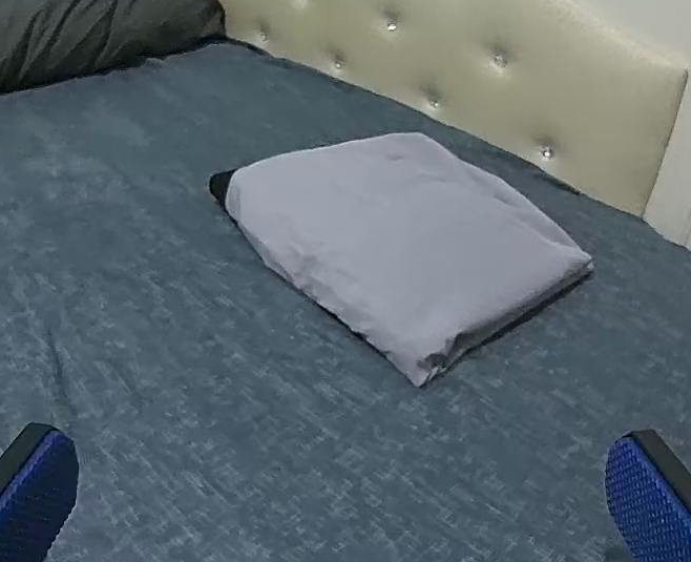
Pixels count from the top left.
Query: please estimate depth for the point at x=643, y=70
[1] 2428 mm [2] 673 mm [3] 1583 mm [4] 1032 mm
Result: 2
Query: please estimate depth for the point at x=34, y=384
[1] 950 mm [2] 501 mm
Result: 2
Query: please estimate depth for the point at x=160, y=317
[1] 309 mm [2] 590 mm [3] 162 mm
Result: 2
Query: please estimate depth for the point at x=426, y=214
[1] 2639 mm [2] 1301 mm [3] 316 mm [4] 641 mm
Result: 4
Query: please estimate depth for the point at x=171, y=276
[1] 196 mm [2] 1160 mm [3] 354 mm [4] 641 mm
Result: 4
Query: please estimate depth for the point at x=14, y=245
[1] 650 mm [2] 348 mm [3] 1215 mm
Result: 1
